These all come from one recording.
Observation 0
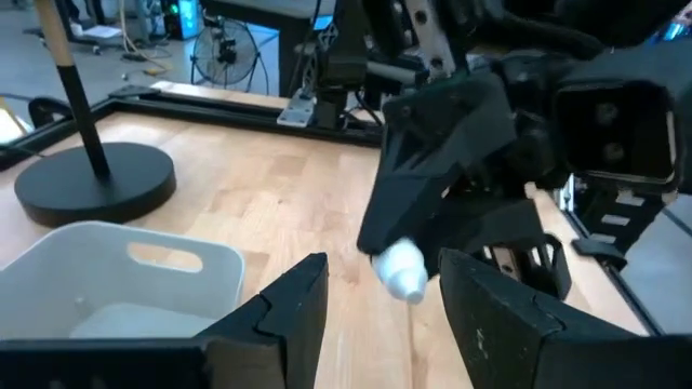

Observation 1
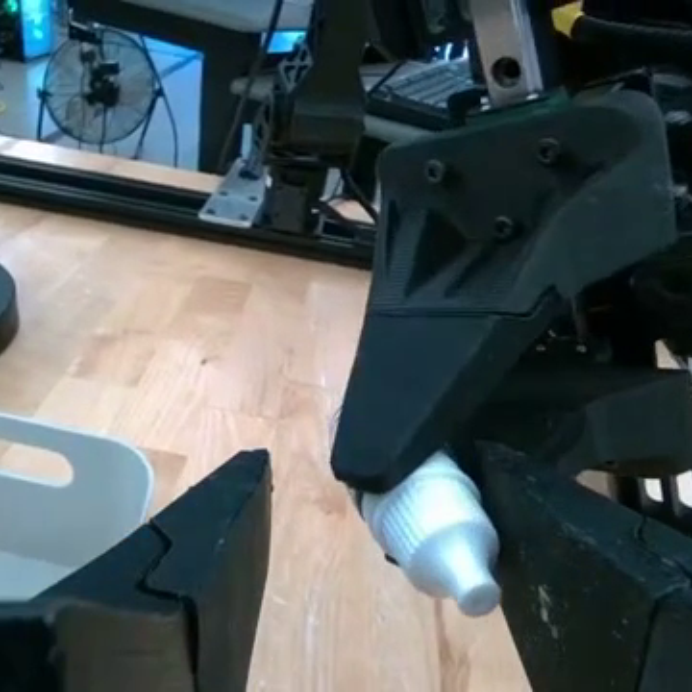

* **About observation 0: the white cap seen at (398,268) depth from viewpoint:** 12.4 centimetres
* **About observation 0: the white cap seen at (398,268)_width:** 1.8 centimetres
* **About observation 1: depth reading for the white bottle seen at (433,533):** 9.3 centimetres
